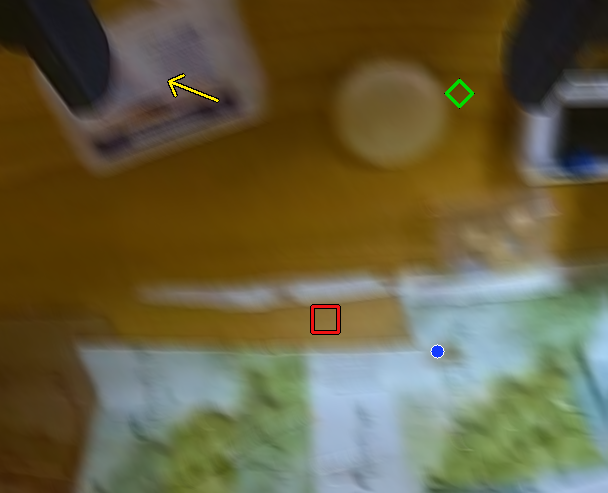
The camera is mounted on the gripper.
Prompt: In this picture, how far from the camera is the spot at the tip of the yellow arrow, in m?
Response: It's 0.217 metres away.

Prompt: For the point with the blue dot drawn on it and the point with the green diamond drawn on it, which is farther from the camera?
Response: Probably the point with the blue dot drawn on it.

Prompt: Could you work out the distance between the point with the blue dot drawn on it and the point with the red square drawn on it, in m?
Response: approx 0.087 metres

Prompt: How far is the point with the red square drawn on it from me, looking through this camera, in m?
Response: I'd estimate 0.352 metres.

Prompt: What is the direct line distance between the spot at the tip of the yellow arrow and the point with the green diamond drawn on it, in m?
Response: The distance is about 0.137 metres.

